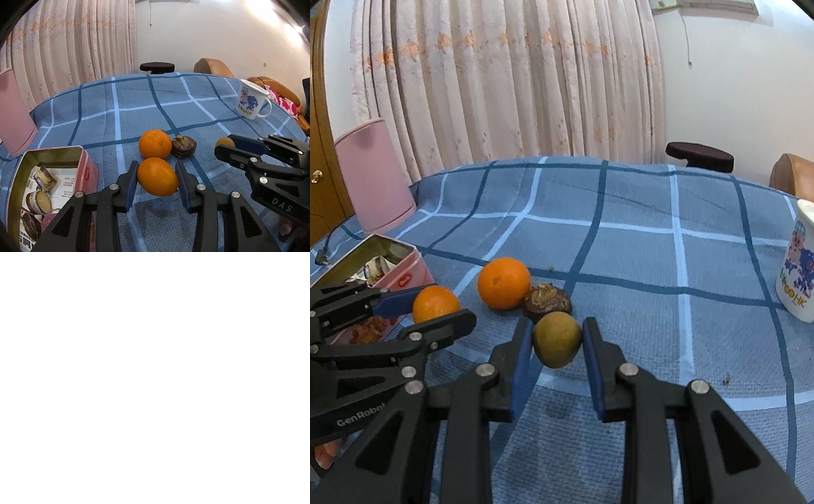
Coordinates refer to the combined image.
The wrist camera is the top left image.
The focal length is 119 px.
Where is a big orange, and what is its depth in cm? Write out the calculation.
Location: (155, 144)
Endpoints: (138, 144), (171, 144)
Span in the image = 171 - 138 = 33 px
Actual span ~ 4.6 cm
Distance = focal length * actual span / span in the image = 119 * 4.6 / 33 = 16.6 cm
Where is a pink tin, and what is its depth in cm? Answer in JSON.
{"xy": [86, 171], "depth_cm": 11.6}
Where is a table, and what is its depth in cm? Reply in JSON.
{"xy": [135, 104], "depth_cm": 29.1}
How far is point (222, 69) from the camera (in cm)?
105.7
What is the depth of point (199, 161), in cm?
16.9
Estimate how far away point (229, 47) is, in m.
1.573
